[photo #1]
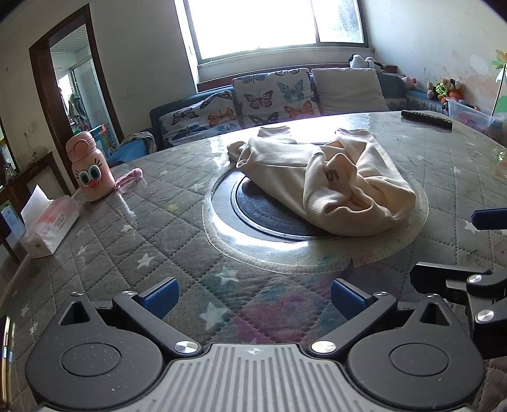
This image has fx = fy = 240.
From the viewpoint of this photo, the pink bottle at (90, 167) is 0.385 m away.
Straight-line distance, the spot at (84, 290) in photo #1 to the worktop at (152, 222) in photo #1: 0.138 m.
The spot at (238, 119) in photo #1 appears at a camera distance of 1.699 m.
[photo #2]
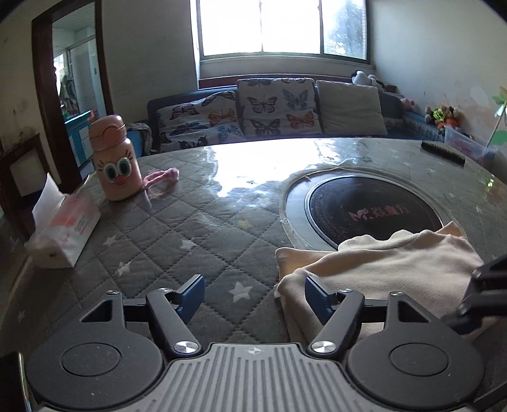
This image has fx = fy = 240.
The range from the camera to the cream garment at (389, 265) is 0.207 m.
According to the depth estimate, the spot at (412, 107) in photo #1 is 1.579 m from the camera.
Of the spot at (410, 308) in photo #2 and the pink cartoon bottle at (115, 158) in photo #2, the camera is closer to the spot at (410, 308) in photo #2.
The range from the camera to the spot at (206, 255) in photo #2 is 0.267 m.
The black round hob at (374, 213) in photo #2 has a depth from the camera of 0.321 m.
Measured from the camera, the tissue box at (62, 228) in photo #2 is 0.233 m away.
